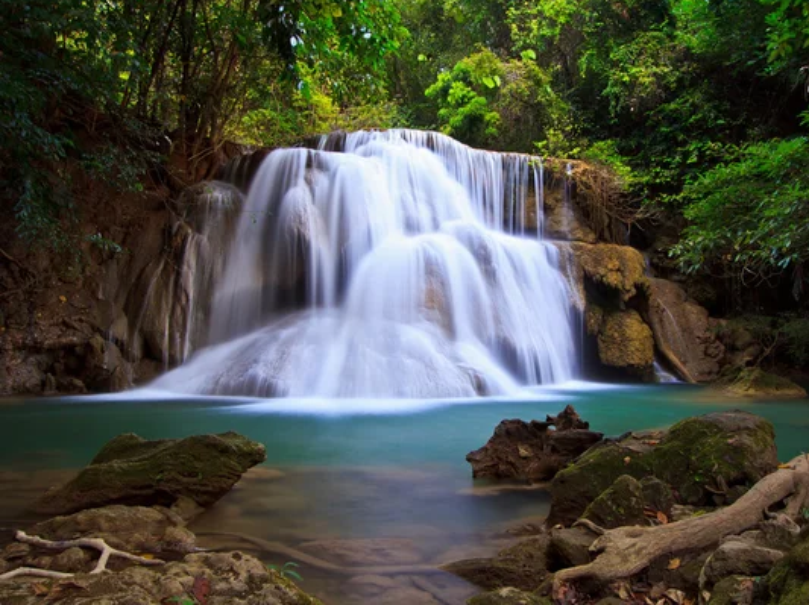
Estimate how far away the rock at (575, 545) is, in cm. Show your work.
Edge pixels: (548, 537), (597, 537)
Actual size ≈ 23.3 cm
Apparent size = 597 - 548 = 49 px
Focal length ≈ 640 px
Distance from the camera = focal length × actual size / apparent size = 640 × 23.3 / 49 = 304.3 cm
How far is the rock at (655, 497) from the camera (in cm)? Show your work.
Edge pixels: (655, 477), (655, 511)
Actual size ≈ 18.5 cm
Apparent size = 511 - 477 = 34 px
Distance from the camera = focal length × actual size / apparent size = 640 × 18.5 / 34 = 348.2 cm
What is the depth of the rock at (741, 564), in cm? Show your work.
Edge pixels: (702, 569), (784, 553)
Actual size ≈ 31.8 cm
Apparent size = √((784 - 702)² + (569 - 553)²) = 84 px
Distance from the camera = focal length × actual size / apparent size = 640 × 31.8 / 84 = 242.3 cm
